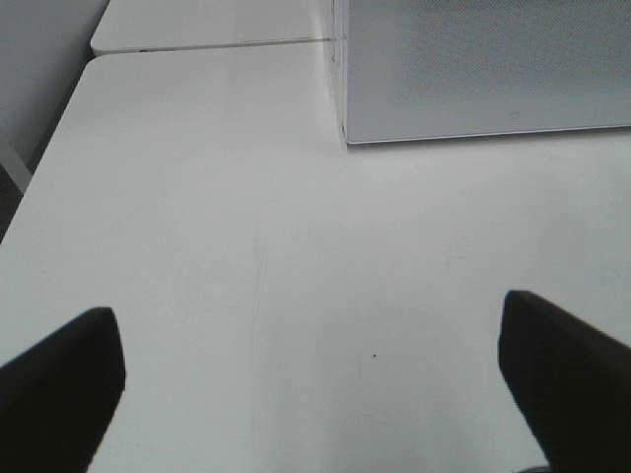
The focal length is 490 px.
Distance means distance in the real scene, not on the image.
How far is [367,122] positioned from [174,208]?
0.714ft

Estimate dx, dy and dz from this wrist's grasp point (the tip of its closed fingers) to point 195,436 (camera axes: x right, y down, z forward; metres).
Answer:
(-0.084, 0.125, 0.228)

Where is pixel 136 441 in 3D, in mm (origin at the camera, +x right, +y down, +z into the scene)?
(-125, 161, 348)

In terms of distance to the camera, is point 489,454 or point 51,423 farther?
point 489,454

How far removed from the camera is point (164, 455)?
0.340 meters

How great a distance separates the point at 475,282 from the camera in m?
0.421

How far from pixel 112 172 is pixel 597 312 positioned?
1.607 feet

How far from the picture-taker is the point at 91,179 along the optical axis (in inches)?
21.07

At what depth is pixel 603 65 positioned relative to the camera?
0.470 m

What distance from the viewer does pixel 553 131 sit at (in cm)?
54.5

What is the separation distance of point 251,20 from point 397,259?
50.0cm

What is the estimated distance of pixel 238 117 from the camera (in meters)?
0.595

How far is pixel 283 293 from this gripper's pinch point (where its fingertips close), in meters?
0.307

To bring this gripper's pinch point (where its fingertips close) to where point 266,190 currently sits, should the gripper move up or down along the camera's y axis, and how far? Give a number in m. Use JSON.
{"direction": "up", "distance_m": 0.057}

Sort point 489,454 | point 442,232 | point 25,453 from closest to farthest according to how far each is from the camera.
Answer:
point 25,453
point 489,454
point 442,232

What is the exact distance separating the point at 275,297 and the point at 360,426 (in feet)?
0.417

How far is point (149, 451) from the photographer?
0.343 meters

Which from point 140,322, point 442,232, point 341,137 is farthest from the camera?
point 341,137

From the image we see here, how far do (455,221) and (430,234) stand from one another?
0.096 ft

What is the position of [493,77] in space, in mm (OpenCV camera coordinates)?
(174, -134, 475)

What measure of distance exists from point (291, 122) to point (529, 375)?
0.503 m

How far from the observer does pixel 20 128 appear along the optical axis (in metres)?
0.597

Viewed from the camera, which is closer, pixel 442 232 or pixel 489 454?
pixel 489 454

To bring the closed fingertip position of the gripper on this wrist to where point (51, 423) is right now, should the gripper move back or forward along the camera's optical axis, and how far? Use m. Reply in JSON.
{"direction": "back", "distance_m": 0.030}

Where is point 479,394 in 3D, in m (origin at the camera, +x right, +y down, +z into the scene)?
(0.121, 0.131, 0.357)

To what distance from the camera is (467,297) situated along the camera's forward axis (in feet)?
1.351

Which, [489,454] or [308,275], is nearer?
[489,454]
